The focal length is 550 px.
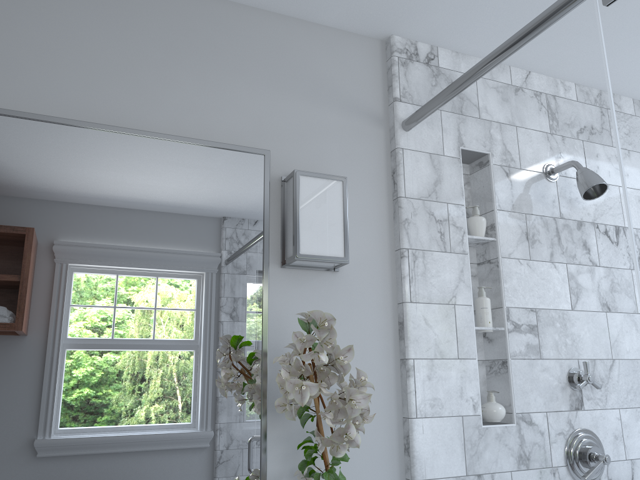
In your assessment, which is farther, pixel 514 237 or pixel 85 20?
pixel 514 237

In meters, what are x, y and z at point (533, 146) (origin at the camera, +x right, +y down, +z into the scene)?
(1.99, -0.87, 5.17)

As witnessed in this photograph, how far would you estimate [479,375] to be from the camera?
4429 millimetres

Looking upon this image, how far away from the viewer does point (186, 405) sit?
1326 millimetres

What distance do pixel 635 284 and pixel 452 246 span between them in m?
1.48

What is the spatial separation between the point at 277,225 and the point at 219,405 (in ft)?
1.66

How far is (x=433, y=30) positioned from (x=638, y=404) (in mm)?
3255

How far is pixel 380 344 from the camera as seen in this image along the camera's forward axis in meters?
1.60

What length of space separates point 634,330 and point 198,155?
387cm

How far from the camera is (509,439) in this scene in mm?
3911

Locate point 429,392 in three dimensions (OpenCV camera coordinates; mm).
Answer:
(880, 1221, 4447)

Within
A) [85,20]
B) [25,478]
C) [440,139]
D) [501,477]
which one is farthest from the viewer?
[440,139]

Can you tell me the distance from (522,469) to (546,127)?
10.1 ft

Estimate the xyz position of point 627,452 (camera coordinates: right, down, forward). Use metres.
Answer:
(2.01, 1.39, 3.63)

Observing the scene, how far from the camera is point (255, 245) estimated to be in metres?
1.49

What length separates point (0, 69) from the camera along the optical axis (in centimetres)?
135

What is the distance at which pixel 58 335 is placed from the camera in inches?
49.2

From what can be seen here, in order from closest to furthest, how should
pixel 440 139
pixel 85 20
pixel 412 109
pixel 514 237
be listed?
pixel 85 20 < pixel 412 109 < pixel 514 237 < pixel 440 139

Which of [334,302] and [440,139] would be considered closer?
[334,302]

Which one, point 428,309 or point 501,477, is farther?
point 428,309

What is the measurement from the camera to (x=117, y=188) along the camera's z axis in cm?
138

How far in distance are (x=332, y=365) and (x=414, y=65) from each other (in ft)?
3.61

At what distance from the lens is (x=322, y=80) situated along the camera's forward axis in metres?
1.73
